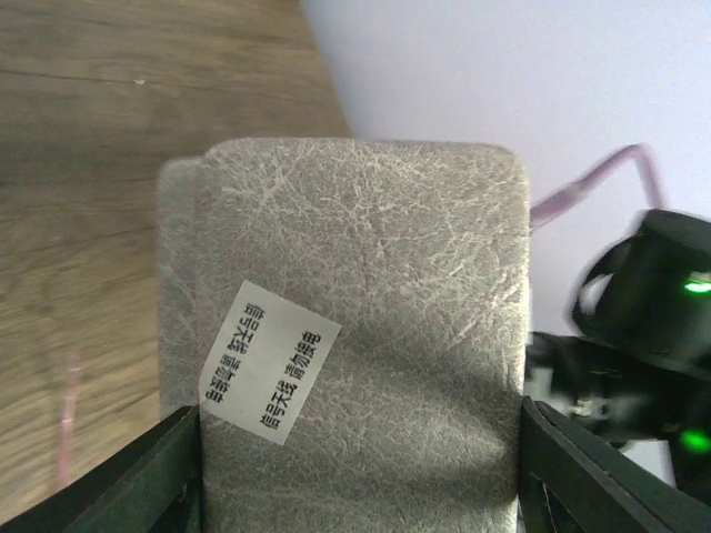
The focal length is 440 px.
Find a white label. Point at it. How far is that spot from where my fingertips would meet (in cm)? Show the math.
Where the fingertips would meet: at (362, 428), depth ≈ 9.5 cm
White label: at (272, 344), depth ≈ 8.1 cm
Forward = object depth − fingertip depth = 8.1 − 9.5 = -1.4 cm
Right of the fingertips ≈ -1.7 cm
Down from the fingertips ≈ -2.1 cm
Straight-line distance = √(forward² + right² + down²) = √((-1.4)² + (-1.7)² + (-2.1)²) = 3.0 cm
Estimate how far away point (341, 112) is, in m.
0.61
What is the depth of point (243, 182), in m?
0.08
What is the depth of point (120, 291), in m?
0.30
